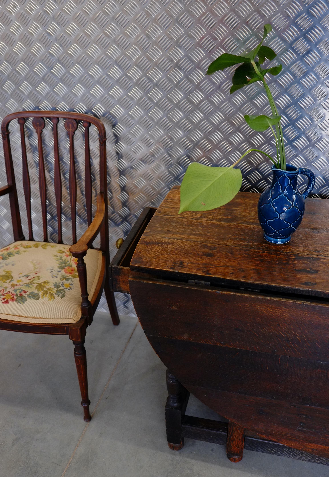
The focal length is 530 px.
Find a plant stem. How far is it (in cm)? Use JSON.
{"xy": [274, 113], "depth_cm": 147.8}
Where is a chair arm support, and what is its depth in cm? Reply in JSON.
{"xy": [82, 251], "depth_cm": 160.8}
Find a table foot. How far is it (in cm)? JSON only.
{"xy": [175, 411], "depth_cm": 168.2}
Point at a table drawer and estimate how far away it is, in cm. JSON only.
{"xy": [128, 253], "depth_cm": 164.8}
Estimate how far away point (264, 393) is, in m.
1.527
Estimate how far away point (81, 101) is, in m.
1.972
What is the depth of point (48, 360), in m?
2.100
